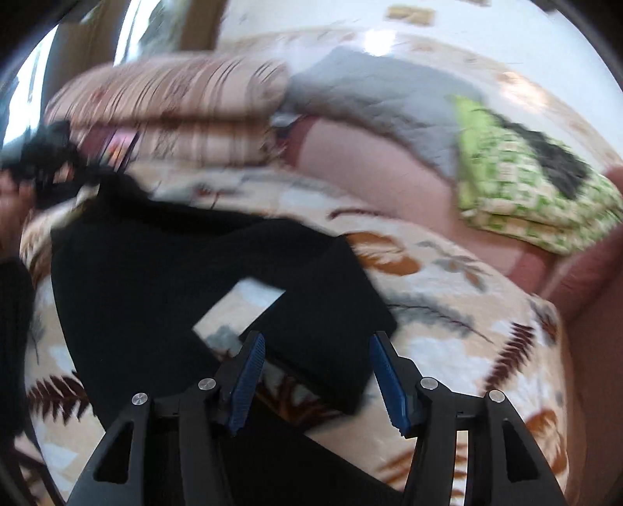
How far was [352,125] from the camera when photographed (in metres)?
0.54

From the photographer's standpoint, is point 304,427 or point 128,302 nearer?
point 304,427

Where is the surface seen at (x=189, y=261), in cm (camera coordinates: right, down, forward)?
(-13.6, -1.5, 23.8)

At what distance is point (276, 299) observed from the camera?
0.767ft

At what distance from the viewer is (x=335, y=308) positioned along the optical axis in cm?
23.0

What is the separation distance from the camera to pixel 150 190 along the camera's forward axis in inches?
14.72

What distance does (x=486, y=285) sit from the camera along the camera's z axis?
0.37 meters

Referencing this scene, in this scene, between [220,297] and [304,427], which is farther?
[220,297]

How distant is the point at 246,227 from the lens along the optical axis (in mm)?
286

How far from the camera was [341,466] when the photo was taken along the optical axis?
128 millimetres

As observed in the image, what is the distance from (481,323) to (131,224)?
1.717 feet

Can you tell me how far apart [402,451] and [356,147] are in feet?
2.02

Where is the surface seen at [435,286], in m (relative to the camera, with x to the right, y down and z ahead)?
(0.180, 0.017, 0.323)

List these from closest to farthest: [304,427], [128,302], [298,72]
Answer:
[304,427]
[128,302]
[298,72]

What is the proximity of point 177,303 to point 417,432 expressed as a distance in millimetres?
220

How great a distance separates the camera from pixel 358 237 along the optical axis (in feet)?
1.27

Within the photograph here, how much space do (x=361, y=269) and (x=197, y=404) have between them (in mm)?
241

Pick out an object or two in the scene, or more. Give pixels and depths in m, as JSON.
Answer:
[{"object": "pants", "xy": [175, 272], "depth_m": 0.226}]
